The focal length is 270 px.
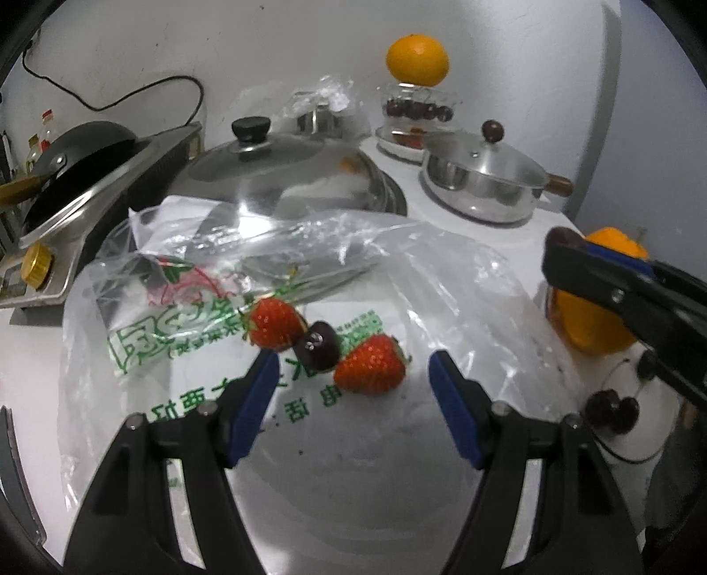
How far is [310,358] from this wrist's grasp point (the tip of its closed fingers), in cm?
3.1

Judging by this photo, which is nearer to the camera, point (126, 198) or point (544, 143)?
point (126, 198)

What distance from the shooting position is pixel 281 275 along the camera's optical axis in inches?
6.52

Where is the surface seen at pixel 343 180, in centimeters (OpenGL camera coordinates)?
(-0.9, 9.8, -23.9)

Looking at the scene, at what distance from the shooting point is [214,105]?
39.5cm

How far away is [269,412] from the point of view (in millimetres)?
140

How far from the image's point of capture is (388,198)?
0.286 meters

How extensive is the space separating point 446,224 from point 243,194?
202 millimetres

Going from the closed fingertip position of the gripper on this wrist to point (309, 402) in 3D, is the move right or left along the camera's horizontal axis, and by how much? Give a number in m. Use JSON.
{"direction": "left", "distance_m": 0.025}

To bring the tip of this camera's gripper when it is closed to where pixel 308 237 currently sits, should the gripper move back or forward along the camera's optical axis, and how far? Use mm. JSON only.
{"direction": "forward", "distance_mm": 24}

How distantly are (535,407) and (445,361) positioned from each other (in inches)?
2.54

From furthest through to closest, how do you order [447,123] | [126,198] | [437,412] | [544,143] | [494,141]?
[544,143]
[447,123]
[494,141]
[126,198]
[437,412]

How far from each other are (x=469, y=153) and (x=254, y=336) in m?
0.283

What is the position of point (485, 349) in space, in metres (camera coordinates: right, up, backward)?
(0.073, -0.034, -0.133)

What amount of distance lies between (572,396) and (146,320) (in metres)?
0.278

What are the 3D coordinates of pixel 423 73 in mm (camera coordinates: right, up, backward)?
(99, 294, -282)

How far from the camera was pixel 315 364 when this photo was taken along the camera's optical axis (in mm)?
151

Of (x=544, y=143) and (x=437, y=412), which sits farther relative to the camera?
(x=544, y=143)

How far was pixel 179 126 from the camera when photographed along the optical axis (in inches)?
15.95

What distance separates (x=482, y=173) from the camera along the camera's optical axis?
22.4 centimetres

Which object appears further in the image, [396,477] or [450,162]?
[450,162]

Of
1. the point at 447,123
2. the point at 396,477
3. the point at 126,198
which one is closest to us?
the point at 396,477

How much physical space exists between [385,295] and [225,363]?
0.122m

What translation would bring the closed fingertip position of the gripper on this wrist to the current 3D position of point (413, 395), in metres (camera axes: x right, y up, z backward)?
(0.036, -0.030, -0.018)

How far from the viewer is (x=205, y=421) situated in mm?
66

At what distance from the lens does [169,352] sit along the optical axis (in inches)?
6.26

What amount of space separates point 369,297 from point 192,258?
12.6cm
